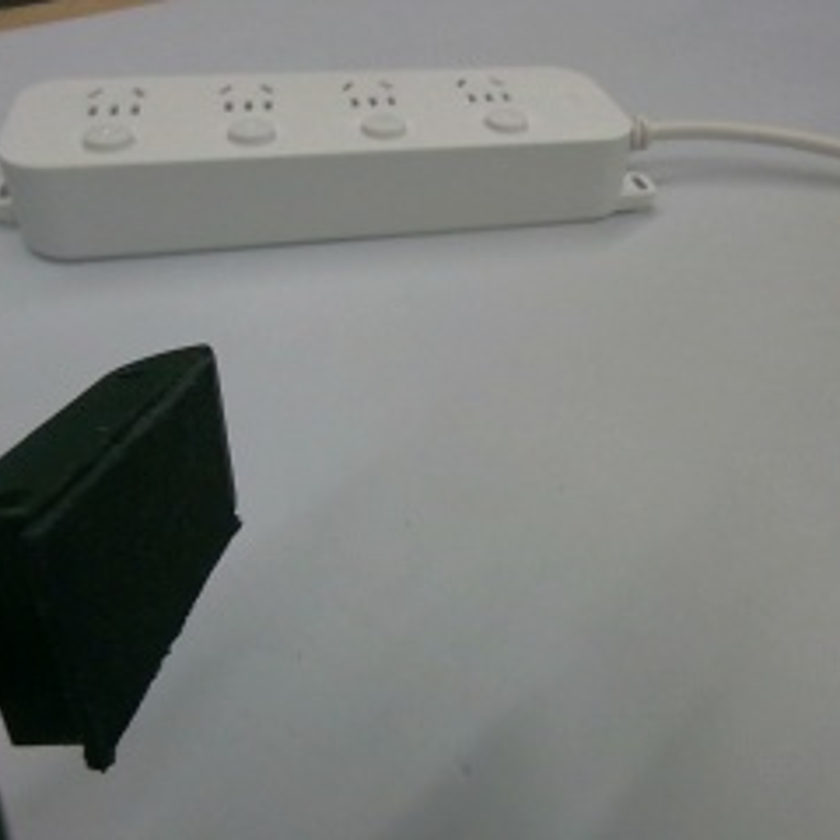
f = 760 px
Question: Which side, right or left, should the arm veer to deliberately nudge the power strip? Return JSON.
Answer: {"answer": "left"}

Question: Rotate this picture by 180°. Which side is the round button near [383, 127] on relative to the power strip, left or right? Return JSON.
Answer: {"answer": "left"}

